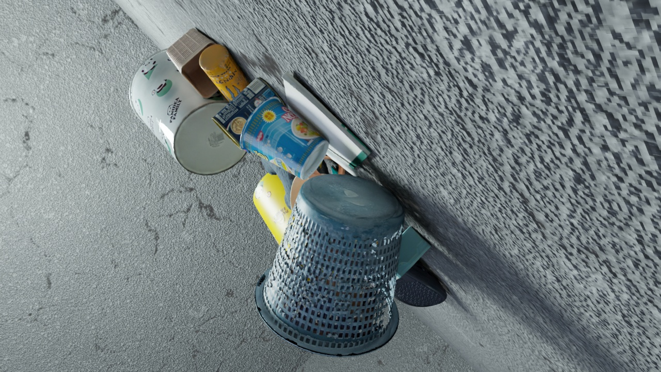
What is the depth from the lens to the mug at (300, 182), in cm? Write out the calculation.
Edge pixels: (290, 205), (345, 169)
True size parallel to the image plane ≈ 11.3 cm
Apparent size = √((345 - 290)² + (205 - 169)²) = 66 px
Focal length ≈ 470 px
Depth = focal length × true size / apparent size = 470 × 11.3 / 66 = 80.5 cm
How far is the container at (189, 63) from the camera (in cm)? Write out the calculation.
Edge pixels: (175, 41), (218, 91)
True size parallel to the image plane ≈ 13.3 cm
Apparent size = √((218 - 175)² + (91 - 41)²) = 66 px
Depth = focal length × true size / apparent size = 470 × 13.3 / 66 = 94.7 cm
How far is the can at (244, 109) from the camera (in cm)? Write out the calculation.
Edge pixels: (270, 86), (224, 132)
True size parallel to the image plane ≈ 11.6 cm
Apparent size = √((270 - 224)² + (132 - 86)²) = 65 px
Depth = focal length × true size / apparent size = 470 × 11.6 / 65 = 83.9 cm
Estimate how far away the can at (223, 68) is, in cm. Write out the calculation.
Edge pixels: (205, 48), (240, 91)
True size parallel to the image plane ≈ 10.9 cm
Apparent size = √((240 - 205)² + (91 - 48)²) = 55 px
Depth = focal length × true size / apparent size = 470 × 10.9 / 55 = 93.1 cm
